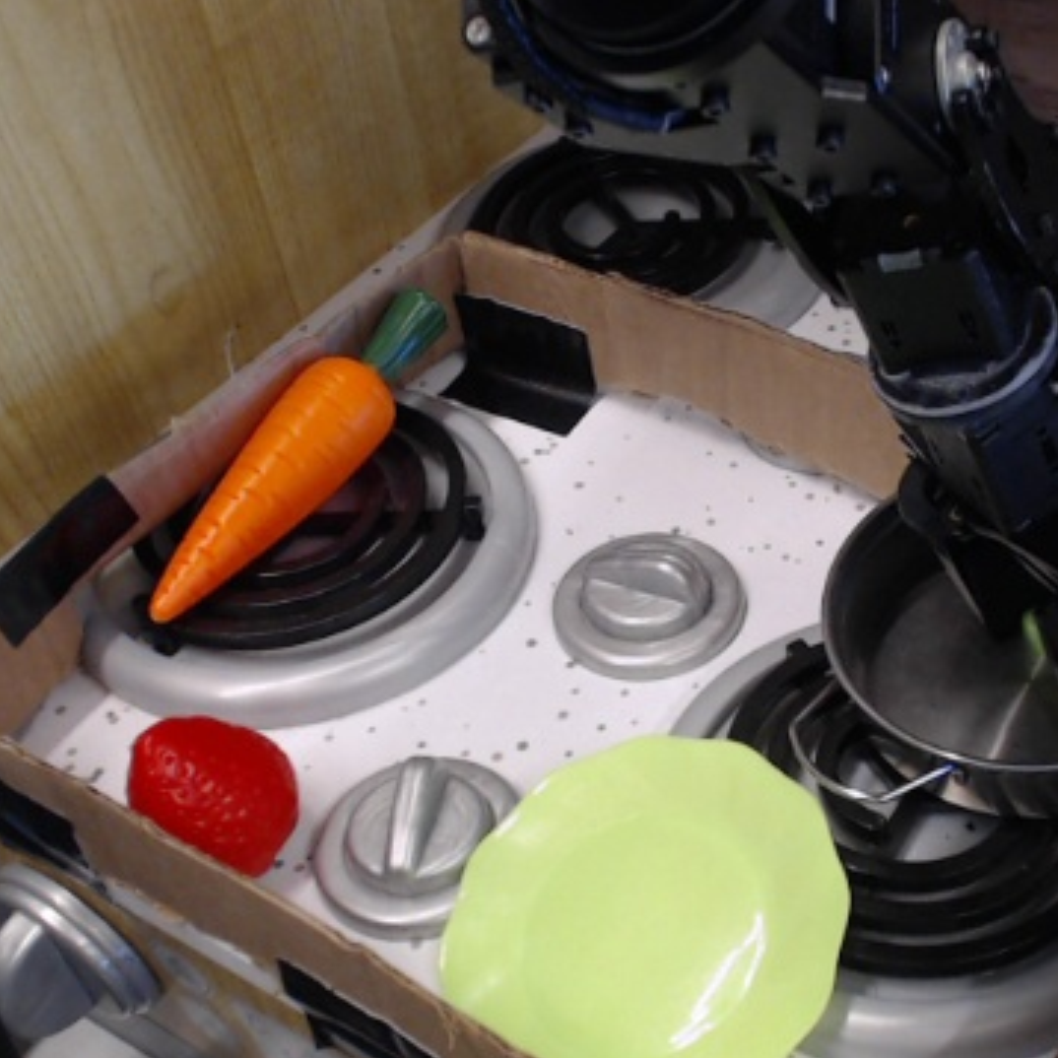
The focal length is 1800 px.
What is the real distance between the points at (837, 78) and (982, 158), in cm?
3.6
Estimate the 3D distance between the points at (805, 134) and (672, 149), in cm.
2.4
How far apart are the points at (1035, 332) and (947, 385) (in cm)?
2.0
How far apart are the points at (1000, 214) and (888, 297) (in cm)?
3.1
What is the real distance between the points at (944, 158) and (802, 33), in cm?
4.8
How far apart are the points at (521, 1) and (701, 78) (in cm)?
2.8
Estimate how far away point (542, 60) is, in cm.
26.5
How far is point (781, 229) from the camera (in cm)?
33.3
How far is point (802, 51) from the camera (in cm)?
26.6
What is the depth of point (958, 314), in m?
0.339
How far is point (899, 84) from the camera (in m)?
0.286
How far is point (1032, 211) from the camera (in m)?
0.333
